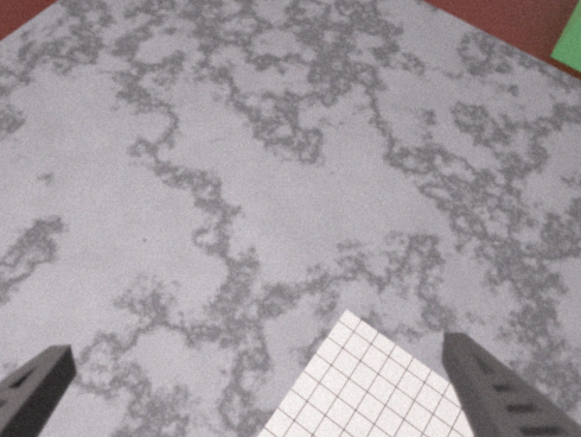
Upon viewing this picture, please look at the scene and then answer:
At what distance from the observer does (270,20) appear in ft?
2.39

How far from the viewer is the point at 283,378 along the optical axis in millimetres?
493

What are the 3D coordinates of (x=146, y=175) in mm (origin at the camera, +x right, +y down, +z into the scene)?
(-168, -50, 585)

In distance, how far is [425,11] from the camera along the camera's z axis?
0.78m

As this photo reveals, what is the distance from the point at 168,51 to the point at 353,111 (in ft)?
0.86

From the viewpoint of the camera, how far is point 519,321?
550 mm

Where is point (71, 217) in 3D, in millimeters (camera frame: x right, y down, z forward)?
(-239, -1, 550)

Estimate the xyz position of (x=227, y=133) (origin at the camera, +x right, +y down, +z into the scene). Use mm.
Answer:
(-79, -106, 626)

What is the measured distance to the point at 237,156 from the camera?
2.007ft

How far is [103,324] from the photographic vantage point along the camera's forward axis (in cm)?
49.9

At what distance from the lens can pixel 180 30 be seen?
0.70 metres

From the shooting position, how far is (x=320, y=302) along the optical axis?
535mm

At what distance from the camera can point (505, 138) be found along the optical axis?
673 mm
